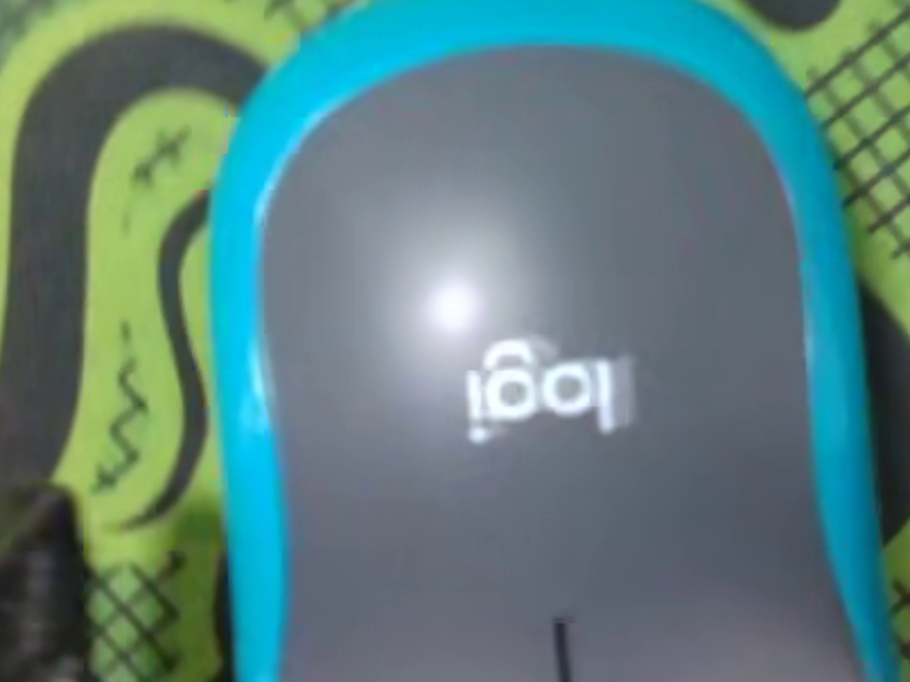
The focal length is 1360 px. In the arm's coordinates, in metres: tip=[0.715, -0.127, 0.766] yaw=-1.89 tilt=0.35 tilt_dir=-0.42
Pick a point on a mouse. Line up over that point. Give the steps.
Mouse: pixel (552, 387)
Spot straight below the gripper: (565, 583)
Error right in the image ~ -0.001 m
Error up in the image ~ 0.020 m
Image right, in the arm's axes = (cos(yaw), sin(yaw)) = (cos(-1.89), sin(-1.89)) = (-0.314, -0.949)
Image up, in the arm's axes = (-sin(yaw), cos(yaw)) = (0.949, -0.314)
Move = error right * image right + error up * image up = -0.001 * (-0.314, -0.949) + 0.020 * (0.949, -0.314) = (0.019, -0.005) m
New position = tip + move = (0.715, -0.127) + (0.019, -0.005) = (0.734, -0.132) m
Length of the move = sqrt(0.019**2 + (-0.005)**2) = 0.01965 m
Lined up to begin with (within 0.02 m)? 0.01965 < 0.02, so yes
